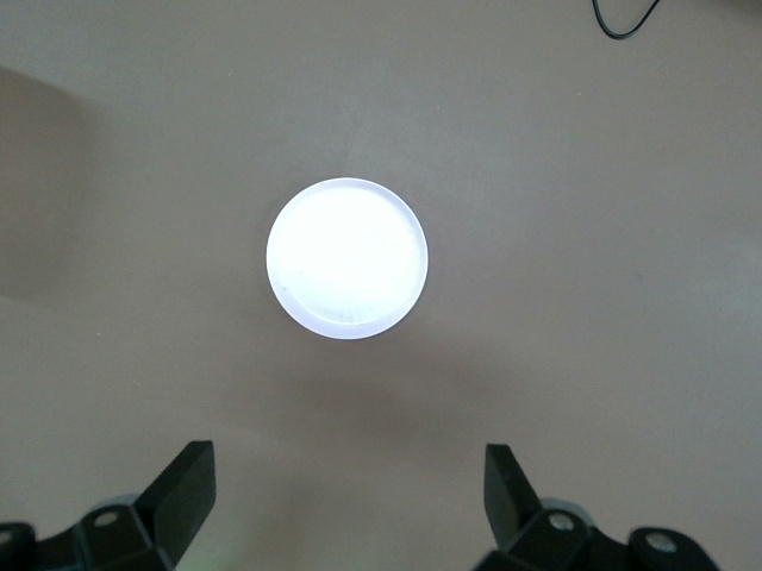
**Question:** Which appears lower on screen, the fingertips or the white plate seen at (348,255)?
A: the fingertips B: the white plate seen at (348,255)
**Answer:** A

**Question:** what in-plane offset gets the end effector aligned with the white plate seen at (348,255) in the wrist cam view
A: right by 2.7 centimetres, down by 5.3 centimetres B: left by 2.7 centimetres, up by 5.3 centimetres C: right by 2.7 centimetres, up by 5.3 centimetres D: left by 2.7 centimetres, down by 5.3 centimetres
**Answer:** B

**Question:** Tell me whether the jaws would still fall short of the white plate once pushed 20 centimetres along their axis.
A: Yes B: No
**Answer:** A

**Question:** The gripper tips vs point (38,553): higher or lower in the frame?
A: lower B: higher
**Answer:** B

